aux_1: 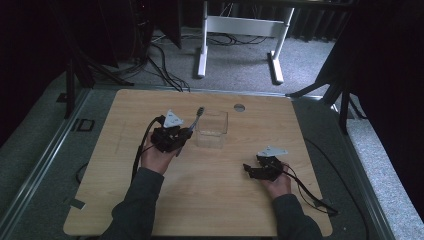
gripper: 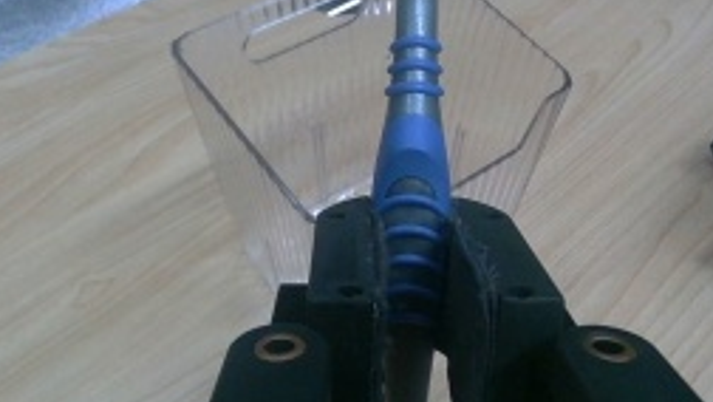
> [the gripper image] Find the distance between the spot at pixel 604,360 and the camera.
7.0 centimeters
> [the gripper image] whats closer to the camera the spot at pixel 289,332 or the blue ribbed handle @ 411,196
the spot at pixel 289,332
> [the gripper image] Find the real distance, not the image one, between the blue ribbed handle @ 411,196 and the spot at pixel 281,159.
18.2 centimeters
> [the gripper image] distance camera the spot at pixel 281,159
27.9 centimeters
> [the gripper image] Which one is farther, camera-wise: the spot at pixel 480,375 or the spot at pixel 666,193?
the spot at pixel 666,193
